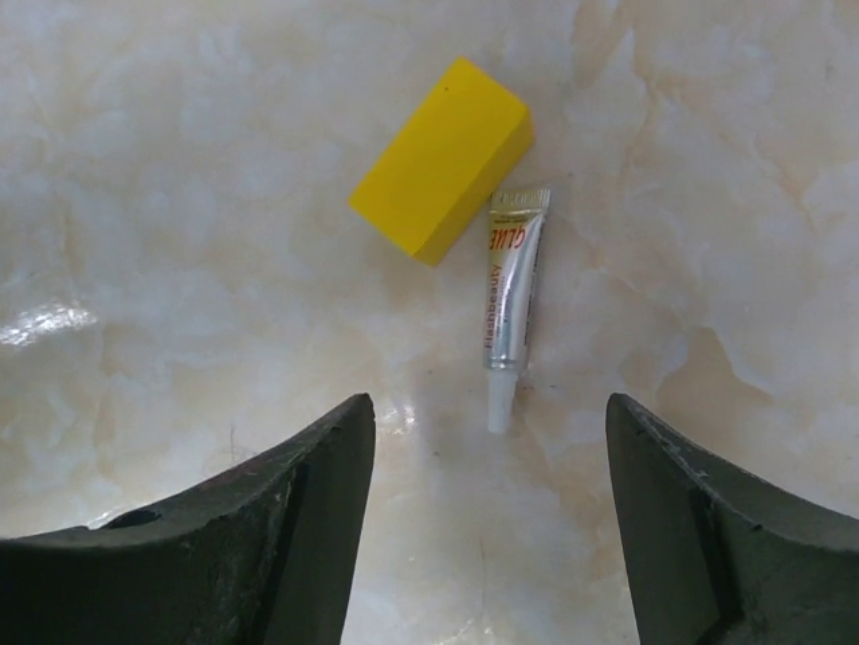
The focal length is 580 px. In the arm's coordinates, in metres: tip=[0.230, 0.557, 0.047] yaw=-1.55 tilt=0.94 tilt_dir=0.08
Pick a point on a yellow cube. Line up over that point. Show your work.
Yellow cube: at (461, 144)
Going straight down, the gripper lands at: (498, 402)
Gap right in the image ≈ -0.008 m
Gap up in the image ≈ 0.068 m
Image right, in the arm's axes = (cos(yaw), sin(yaw)) = (cos(-1.55), sin(-1.55)) = (0.021, -1.000)
Image up, in the arm's axes = (-sin(yaw), cos(yaw)) = (1.000, 0.021)
Move = gap right * image right + gap up * image up = -0.008 * (0.021, -1.000) + 0.068 * (1.000, 0.021) = (0.068, 0.009) m
Target = tip + move = (0.230, 0.557) + (0.068, 0.009) = (0.298, 0.566) m
Length of the move = sqrt(0.068^2 + 0.009^2) = 0.069 m
Already lined up (within 0.02 m)? 0.069 >= 0.02, so no
